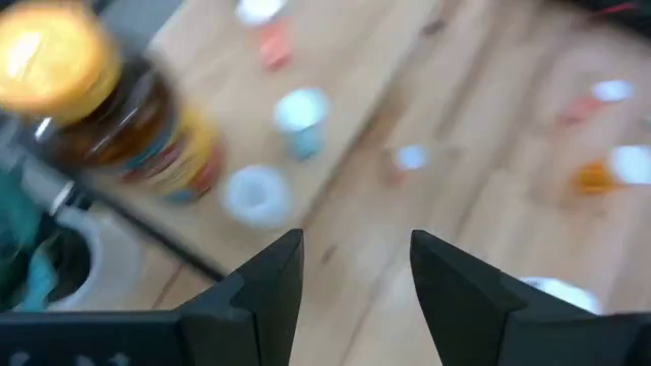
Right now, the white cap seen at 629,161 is 0.39 metres from the gripper tips.
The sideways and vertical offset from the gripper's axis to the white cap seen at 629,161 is 0.31 metres to the right and 0.04 metres down.
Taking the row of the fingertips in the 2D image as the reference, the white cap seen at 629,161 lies above it.
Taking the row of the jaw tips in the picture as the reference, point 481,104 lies above it.
